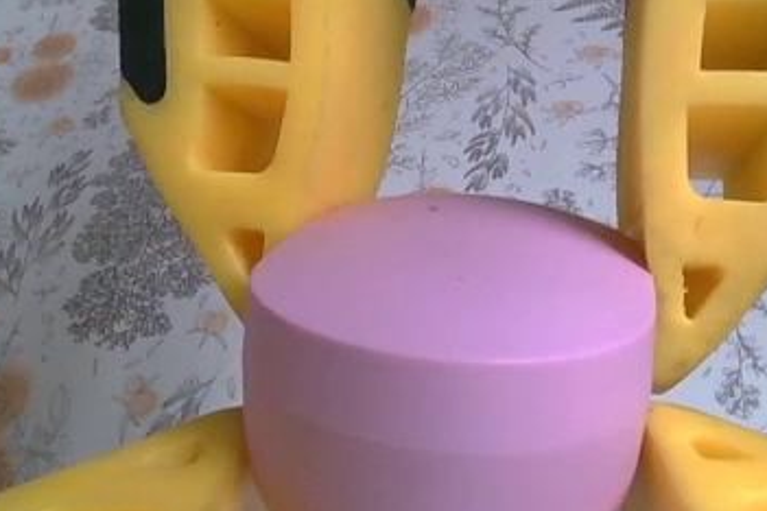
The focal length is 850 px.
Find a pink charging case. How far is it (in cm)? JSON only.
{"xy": [449, 363], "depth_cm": 6.7}
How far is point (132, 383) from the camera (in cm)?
37.4
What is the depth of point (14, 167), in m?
0.491
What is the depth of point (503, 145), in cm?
47.3
